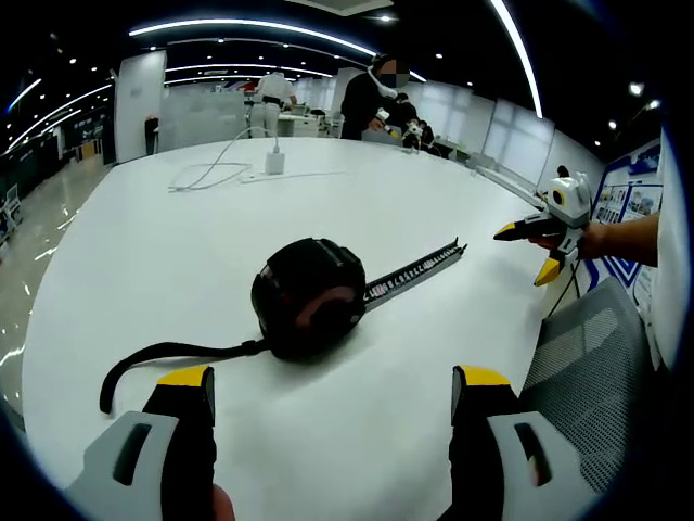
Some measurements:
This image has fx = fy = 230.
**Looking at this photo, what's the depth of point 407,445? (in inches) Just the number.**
5.1

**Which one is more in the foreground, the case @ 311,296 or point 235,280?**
case @ 311,296

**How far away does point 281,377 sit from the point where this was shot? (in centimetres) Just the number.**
15.9

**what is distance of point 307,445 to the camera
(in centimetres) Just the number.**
12.1

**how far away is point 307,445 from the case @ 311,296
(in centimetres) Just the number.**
10.7

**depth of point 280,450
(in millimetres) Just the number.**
113

